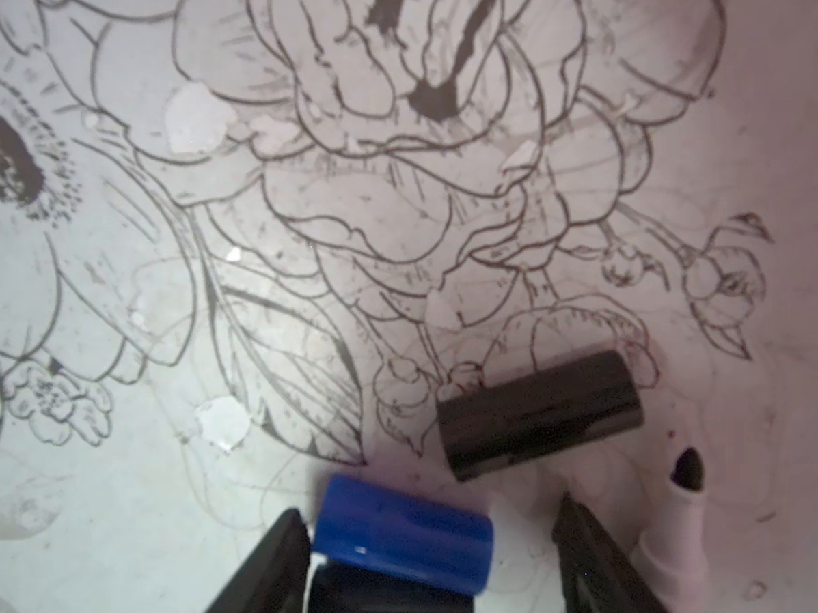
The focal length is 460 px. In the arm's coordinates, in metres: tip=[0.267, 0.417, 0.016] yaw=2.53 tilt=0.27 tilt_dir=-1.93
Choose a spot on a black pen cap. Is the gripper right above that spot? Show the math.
Black pen cap: at (370, 609)
Going straight down, the gripper lands at: (432, 537)
Gap right in the image ≈ -0.011 m
Gap up in the image ≈ -0.010 m
Image right, in the arm's axes = (cos(yaw), sin(yaw)) = (cos(2.53), sin(2.53)) = (-0.819, 0.574)
Image up, in the arm's axes = (-sin(yaw), cos(yaw)) = (-0.574, -0.819)
Move = gap right × image right + gap up × image up = -0.011 × (-0.819, 0.574) + (-0.010) × (-0.574, -0.819) = (0.015, 0.002) m
Goal = tip + move = (0.267, 0.417) + (0.015, 0.002) = (0.282, 0.419) m
Length of the move = √(0.015² + 0.002²) = 0.015 m
Lined up (within 0.02 m)? 0.015 < 0.02, so yes
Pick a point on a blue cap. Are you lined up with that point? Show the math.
Blue cap: at (389, 532)
Going straight down, the gripper lands at: (432, 537)
Gap right in the image ≈ -0.008 m
Gap up in the image ≈ 0.006 m
Image right, in the arm's axes = (cos(yaw), sin(yaw)) = (cos(2.53), sin(2.53)) = (-0.819, 0.574)
Image up, in the arm's axes = (-sin(yaw), cos(yaw)) = (-0.574, -0.819)
Move = gap right × image right + gap up × image up = -0.008 × (-0.819, 0.574) + 0.006 × (-0.574, -0.819) = (0.003, -0.010) m
Goal = tip + move = (0.267, 0.417) + (0.003, -0.010) = (0.270, 0.407) m
Length of the move = √(0.003² + (-0.010)²) = 0.010 m
Lined up (within 0.02 m)? 0.010 < 0.02, so yes
